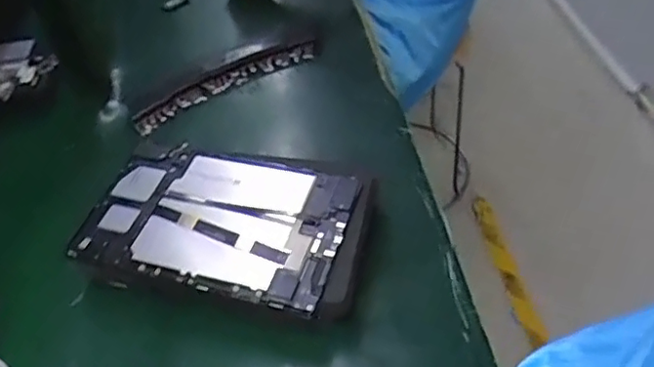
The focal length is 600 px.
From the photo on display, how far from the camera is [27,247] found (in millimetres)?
613

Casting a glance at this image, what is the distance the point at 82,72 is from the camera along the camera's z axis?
72.9 cm

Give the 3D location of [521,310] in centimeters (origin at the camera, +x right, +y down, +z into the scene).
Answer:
(43.5, 28.5, 134.6)

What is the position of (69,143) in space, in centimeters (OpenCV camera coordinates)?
(-30.3, -4.7, 71.0)

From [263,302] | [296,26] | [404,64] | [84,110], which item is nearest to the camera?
[263,302]

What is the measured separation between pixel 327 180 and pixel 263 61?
0.27 m

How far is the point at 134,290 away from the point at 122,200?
0.09 meters

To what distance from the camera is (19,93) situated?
760 mm

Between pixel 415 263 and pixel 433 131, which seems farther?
pixel 433 131

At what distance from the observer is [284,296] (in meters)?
0.48

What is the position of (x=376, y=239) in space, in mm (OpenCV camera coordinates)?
(47, 54, 575)

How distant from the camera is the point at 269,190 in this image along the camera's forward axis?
567 mm

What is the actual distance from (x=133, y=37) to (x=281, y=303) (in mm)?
789

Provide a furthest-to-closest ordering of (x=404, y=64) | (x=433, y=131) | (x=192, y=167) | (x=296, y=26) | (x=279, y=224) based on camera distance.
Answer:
(x=433, y=131)
(x=404, y=64)
(x=296, y=26)
(x=192, y=167)
(x=279, y=224)

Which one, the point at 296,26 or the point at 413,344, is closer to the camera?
the point at 413,344

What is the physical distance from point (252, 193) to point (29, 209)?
10.12 inches

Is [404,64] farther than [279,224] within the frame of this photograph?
Yes

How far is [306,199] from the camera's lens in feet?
1.77

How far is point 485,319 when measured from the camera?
1.55 metres

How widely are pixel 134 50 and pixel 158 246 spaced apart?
2.233 ft

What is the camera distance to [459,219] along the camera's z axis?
1.49m

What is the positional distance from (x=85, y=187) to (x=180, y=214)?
0.18 m

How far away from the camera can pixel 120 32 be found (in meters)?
1.11
